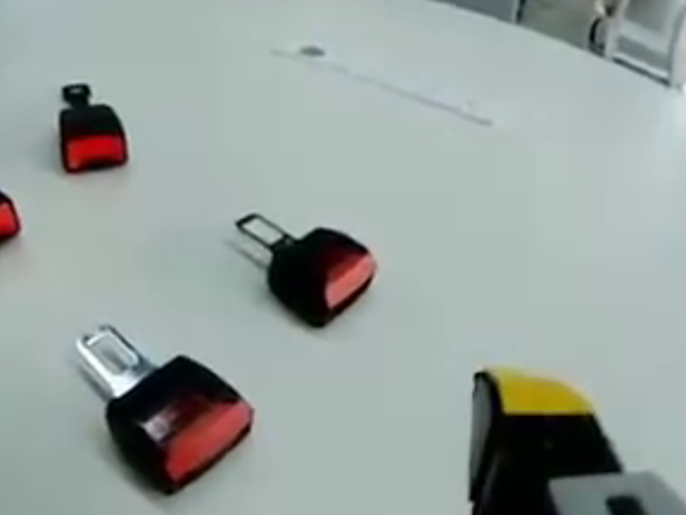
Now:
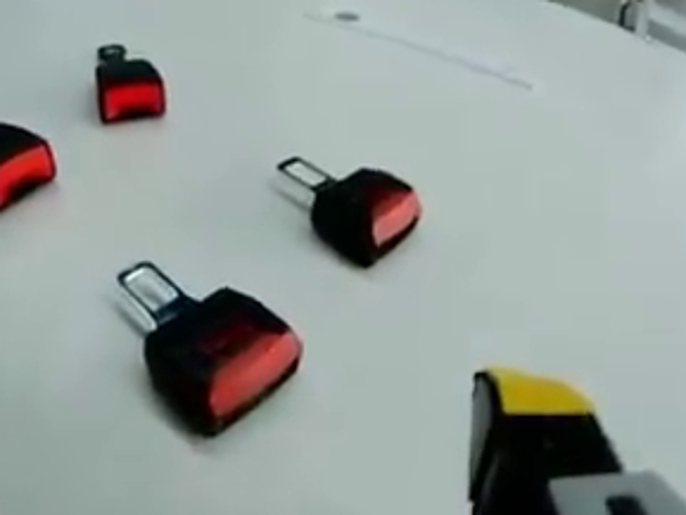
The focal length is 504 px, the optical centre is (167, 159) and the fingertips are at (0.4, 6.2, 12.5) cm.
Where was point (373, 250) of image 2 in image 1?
[326, 312]
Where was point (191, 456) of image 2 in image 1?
[150, 513]
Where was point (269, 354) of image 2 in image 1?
[221, 422]
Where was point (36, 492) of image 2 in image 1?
out of view
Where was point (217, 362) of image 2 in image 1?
[173, 429]
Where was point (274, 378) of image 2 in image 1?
[226, 443]
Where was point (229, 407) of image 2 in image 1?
[184, 469]
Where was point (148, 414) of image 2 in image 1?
[110, 473]
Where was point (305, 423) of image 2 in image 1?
[259, 481]
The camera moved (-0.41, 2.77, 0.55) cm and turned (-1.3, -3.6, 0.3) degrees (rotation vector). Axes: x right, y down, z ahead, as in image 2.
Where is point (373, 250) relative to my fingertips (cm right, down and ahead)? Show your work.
Same point in image 1: (326, 312)
Lens distortion: too large to triangulate
Depth ≈ 23.2 cm
Right of the camera ≈ 10.2 cm
Down from the camera ≈ 4.5 cm
Offset = (right, down, depth) − fingertips = (10.2, 4.5, 23.2) − (0.4, 6.2, 12.5) = (9.8, -1.7, 10.7) cm
Between the fingers? no
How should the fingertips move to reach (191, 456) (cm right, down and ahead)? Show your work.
Same point in image 1: (150, 513)
Lens distortion: too large to triangulate
Depth ≈ 16.5 cm
Right of the camera ≈ 0.9 cm
Down from the camera ≈ 11.2 cm
Offset = (right, down, depth) − fingertips = (0.9, 11.2, 16.5) − (0.4, 6.2, 12.5) = (0.5, 5.0, 4.0) cm
Between the fingers? no
